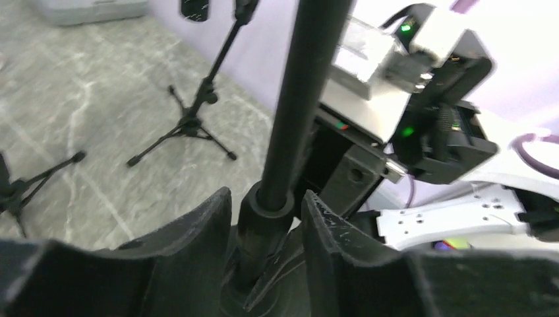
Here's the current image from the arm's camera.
the spot at pixel (243, 259) depth (from camera): 17.0cm
pixel of the small tripod: (191, 122)
3D distance between the spot at pixel (245, 286) and the spot at pixel (445, 89): 19.8cm
